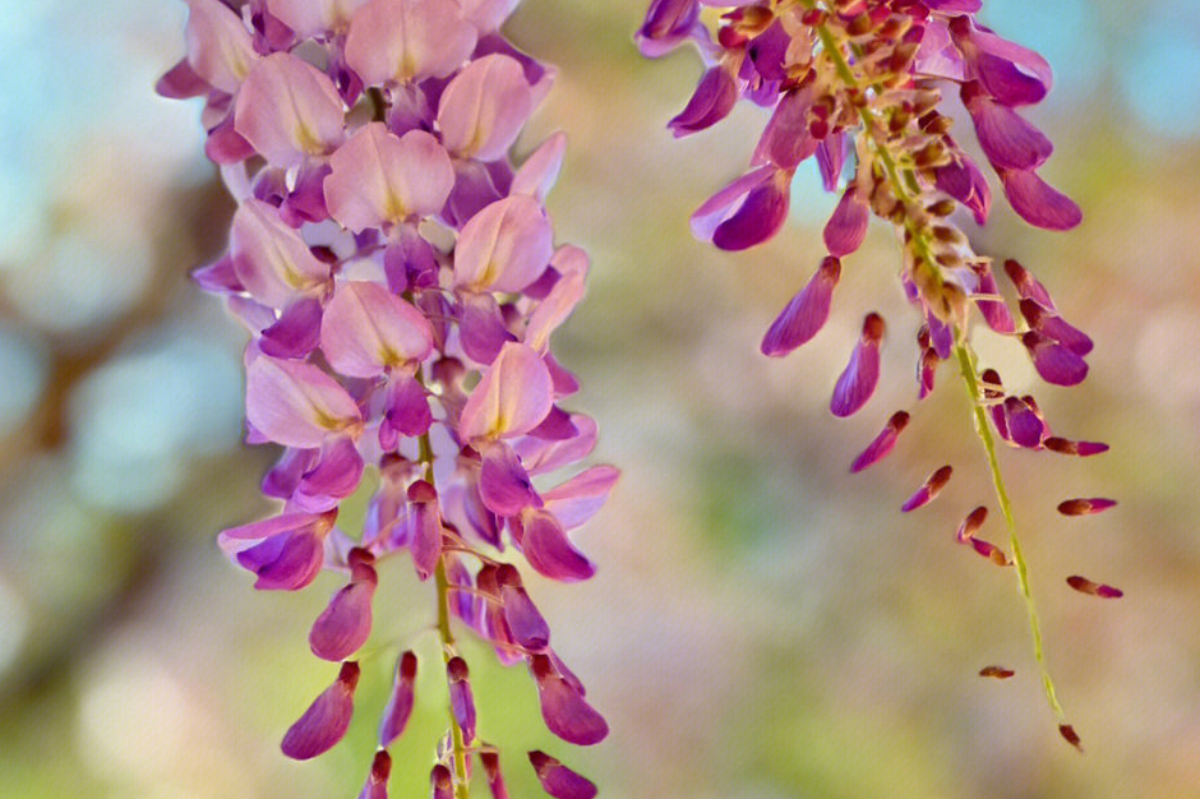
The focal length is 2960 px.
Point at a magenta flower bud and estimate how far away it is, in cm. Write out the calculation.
Pixel: (346, 615)
Edge pixels: (327, 657), (369, 562)
Span in the image = sqrt((369 - 327)^2 + (657 - 562)^2) = 104 px
True span ≈ 1.5 cm
Distance from the camera = focal length * true span / span in the image = 2960 * 1.5 / 104 = 42.7 cm
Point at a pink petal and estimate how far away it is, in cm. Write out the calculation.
Pixel: (409, 37)
Edge pixels: (344, 47), (472, 26)
Span in the image = sqrt((472 - 344)^2 + (47 - 26)^2) = 130 px
True span ≈ 1.9 cm
Distance from the camera = focal length * true span / span in the image = 2960 * 1.9 / 130 = 43.3 cm
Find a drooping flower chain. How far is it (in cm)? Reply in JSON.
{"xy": [386, 261], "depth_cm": 44.8}
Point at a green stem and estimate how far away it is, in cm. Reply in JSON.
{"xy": [840, 64], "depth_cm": 42.4}
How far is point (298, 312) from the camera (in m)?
0.443
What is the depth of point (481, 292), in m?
0.440
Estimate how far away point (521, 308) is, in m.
0.449
